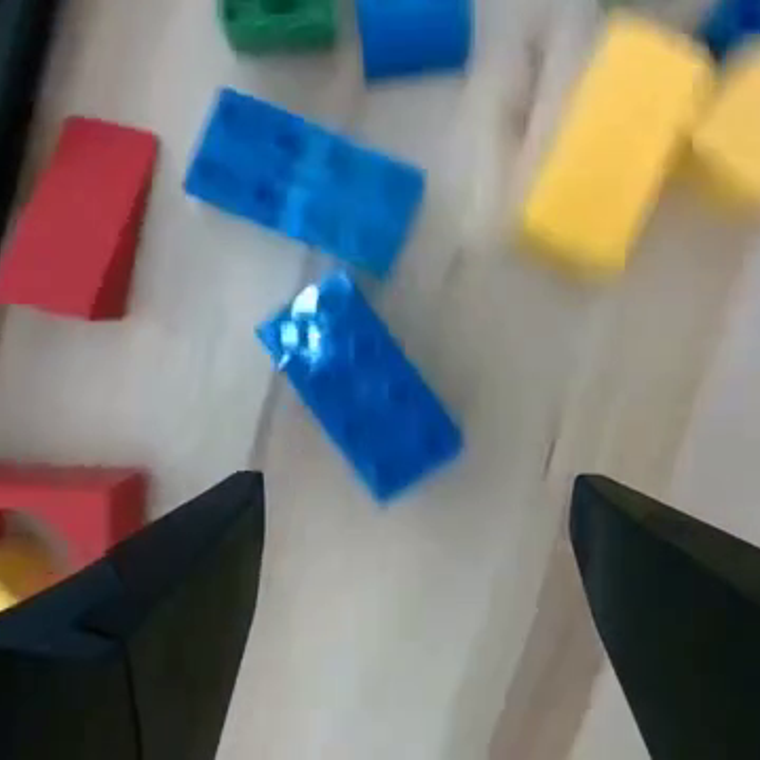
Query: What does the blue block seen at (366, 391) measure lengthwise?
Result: Roughly 6.5 cm at its longest.
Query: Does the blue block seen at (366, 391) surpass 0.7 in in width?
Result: yes
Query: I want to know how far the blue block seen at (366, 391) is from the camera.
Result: Somewhere near 19.9 cm.
